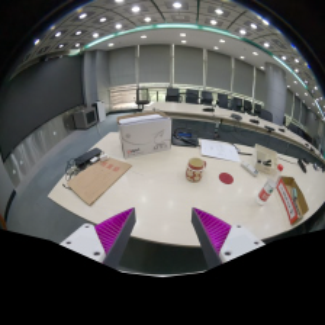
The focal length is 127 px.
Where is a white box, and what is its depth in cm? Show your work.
Position in the image: (144, 135)
Endpoints: (121, 138), (170, 131)
Apparent size = √((170 − 121)² + (138 − 131)²) = 49 px
True size ≈ 30.3 cm
Distance = focal length × true size ÷ apparent size = 127 × 30.3 ÷ 49 = 78.5 cm
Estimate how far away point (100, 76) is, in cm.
349.4
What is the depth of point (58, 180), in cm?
158.1
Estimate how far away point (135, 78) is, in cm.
426.2
